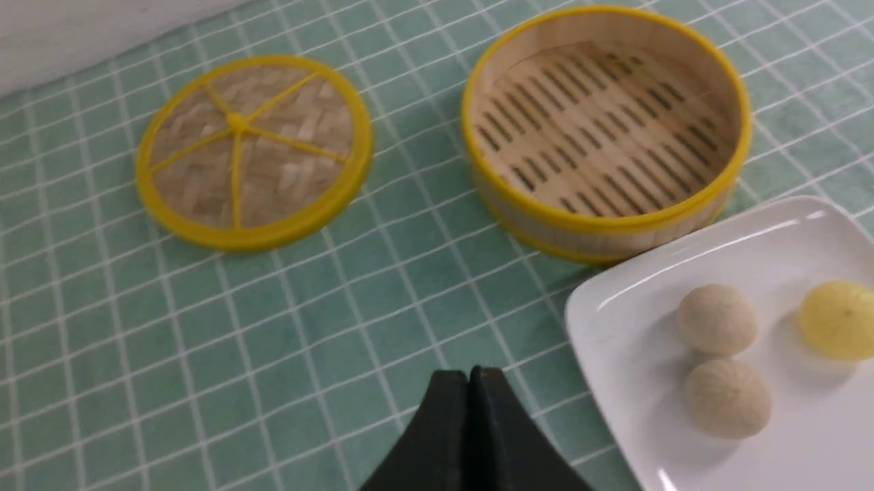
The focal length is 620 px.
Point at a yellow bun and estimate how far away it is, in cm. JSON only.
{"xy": [836, 320], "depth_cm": 40.2}
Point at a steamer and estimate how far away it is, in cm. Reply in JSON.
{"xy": [604, 231], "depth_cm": 44.4}
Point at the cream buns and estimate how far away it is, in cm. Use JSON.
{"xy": [716, 318], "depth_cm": 41.9}
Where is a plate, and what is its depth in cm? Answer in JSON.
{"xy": [649, 287], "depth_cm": 46.7}
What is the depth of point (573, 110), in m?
0.54
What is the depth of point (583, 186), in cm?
49.8
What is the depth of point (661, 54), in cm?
53.5
